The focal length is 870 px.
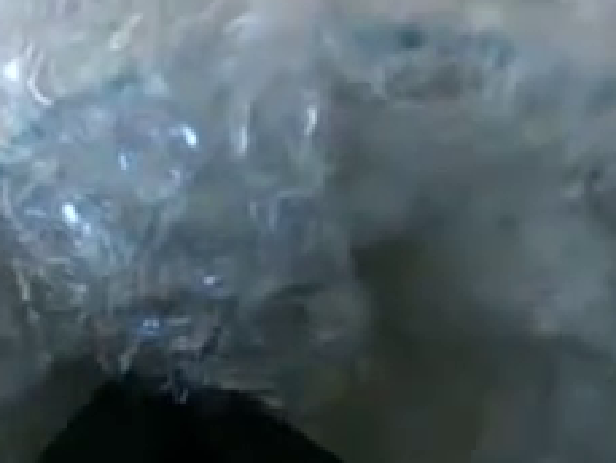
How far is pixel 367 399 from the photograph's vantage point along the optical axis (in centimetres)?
10.8

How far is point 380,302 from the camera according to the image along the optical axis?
0.11 metres

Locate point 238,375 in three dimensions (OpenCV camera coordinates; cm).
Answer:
(-0.8, 1.6, 10.0)

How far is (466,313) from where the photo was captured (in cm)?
10.9

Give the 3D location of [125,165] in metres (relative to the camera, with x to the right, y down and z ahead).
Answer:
(-0.021, -0.007, 0.097)

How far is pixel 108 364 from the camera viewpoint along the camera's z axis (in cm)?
9.3

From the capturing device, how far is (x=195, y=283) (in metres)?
0.10

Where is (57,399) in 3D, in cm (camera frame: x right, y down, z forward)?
(-2.9, 2.0, 9.9)

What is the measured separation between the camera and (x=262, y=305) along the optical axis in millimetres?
101

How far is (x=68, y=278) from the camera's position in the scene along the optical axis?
9.8cm

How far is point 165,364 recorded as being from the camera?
0.322 ft

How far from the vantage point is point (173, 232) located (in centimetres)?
9.8
